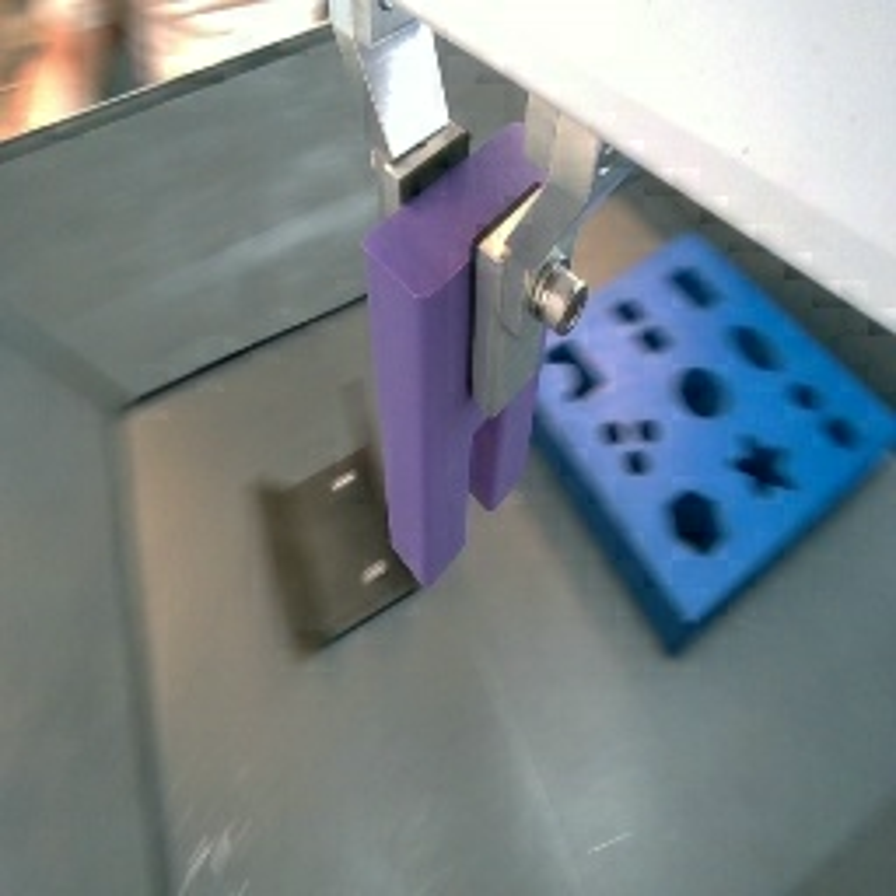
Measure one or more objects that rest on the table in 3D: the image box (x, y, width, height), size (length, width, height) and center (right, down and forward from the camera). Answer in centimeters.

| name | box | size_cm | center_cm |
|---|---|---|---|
| metal bracket | [259, 448, 161, 200] | [11.7, 9.9, 3.0] | [-9.4, 5.8, 45.5] |

